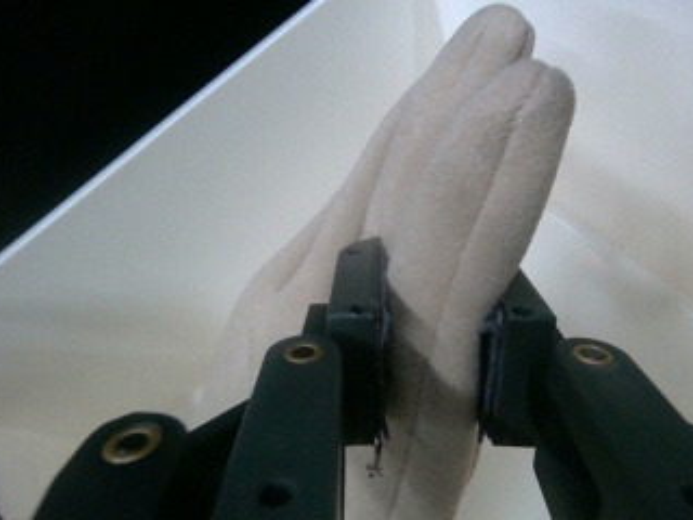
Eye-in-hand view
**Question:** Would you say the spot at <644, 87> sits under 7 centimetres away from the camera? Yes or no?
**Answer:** no

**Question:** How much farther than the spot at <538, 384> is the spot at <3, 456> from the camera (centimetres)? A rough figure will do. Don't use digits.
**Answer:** fifteen centimetres

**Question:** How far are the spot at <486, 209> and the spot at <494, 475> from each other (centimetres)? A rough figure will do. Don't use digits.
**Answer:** sixteen centimetres

